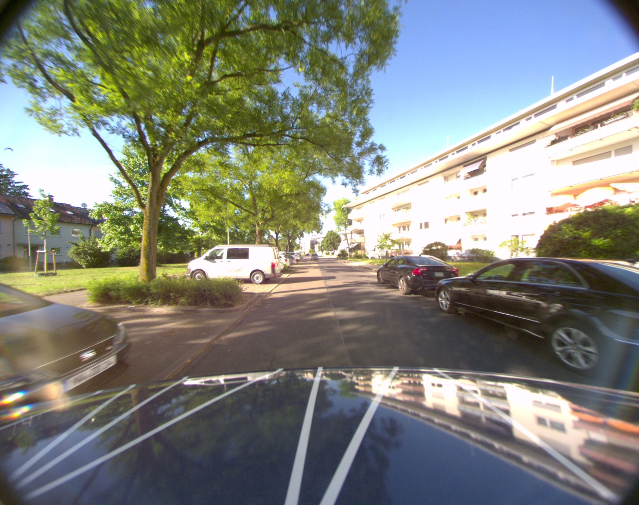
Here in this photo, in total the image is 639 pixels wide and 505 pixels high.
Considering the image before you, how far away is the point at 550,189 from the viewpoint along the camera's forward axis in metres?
18.3

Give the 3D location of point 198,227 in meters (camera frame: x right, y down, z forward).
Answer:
(-15.65, -3.47, 28.76)

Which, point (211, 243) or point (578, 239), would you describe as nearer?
point (578, 239)

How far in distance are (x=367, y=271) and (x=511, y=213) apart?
16.3 metres

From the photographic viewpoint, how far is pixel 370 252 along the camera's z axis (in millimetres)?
45057

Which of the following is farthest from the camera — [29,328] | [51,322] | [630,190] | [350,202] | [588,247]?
[350,202]

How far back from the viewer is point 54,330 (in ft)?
8.25

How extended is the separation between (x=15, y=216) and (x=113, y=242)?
14637mm

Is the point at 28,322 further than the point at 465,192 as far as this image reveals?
No

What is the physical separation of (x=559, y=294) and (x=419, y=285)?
428cm

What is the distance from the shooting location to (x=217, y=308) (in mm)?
6240

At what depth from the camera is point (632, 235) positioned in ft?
21.7

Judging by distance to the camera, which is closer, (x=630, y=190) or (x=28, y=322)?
(x=28, y=322)

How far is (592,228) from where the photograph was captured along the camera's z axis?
24.0 feet

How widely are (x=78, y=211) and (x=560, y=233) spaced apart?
5388 cm

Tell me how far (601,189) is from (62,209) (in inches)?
2360

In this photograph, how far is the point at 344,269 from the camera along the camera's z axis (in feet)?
63.5

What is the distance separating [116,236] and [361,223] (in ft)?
125

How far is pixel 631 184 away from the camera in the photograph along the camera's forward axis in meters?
13.8

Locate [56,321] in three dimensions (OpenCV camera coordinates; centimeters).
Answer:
(-326, 82, 277)

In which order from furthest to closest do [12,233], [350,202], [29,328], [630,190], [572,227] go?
[350,202]
[12,233]
[630,190]
[572,227]
[29,328]

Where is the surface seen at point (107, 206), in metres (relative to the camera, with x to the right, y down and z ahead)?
(-19.60, -4.45, 20.66)

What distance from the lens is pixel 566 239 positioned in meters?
7.86
